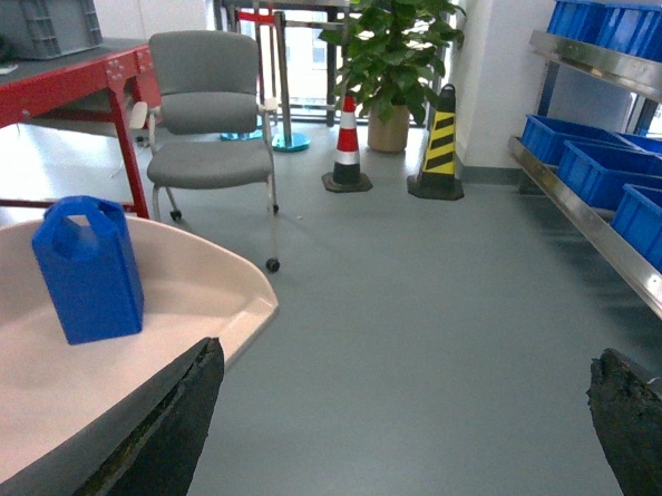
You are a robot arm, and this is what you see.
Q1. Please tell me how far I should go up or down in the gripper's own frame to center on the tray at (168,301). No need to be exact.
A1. 5 inches down

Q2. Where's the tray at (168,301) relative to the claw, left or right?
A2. Left

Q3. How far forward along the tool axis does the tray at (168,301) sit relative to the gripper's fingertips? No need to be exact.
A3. 8 inches

